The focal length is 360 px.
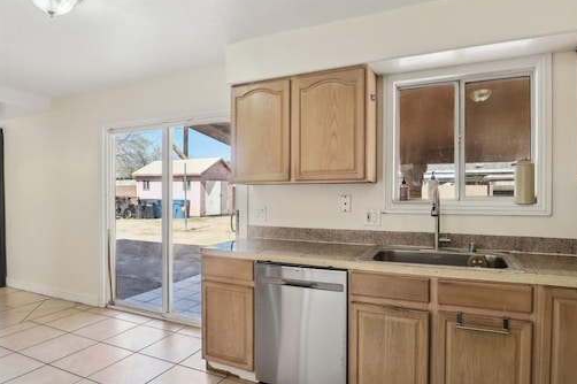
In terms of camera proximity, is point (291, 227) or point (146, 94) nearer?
point (291, 227)

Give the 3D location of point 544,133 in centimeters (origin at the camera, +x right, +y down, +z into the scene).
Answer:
(161, -37, 225)

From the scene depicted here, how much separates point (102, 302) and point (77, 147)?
1.80 m

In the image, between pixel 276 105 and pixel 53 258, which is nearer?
pixel 276 105

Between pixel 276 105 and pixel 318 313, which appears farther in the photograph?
pixel 276 105

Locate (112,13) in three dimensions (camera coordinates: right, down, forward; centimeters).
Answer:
(-112, -113, 225)

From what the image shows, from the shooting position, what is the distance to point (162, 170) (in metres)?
3.74

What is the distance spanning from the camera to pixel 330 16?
2333 mm

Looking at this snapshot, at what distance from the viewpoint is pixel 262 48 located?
266 cm

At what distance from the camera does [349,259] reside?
220 cm

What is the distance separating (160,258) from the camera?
12.5ft

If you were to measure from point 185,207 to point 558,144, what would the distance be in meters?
3.09

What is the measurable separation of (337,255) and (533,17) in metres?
1.75

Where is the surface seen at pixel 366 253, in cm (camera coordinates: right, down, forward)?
(51, 40, 238)

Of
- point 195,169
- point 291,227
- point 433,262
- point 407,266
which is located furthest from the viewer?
point 195,169

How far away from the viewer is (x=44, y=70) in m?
3.36

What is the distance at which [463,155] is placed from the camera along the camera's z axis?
256 centimetres

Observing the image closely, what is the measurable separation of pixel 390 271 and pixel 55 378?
2.42 meters

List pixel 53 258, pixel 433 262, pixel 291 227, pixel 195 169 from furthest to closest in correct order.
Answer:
pixel 53 258
pixel 195 169
pixel 291 227
pixel 433 262

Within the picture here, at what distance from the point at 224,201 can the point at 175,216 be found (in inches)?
25.3

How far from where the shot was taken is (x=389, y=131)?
2.65 metres

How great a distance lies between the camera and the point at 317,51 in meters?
2.48

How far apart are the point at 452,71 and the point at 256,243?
1.89 meters
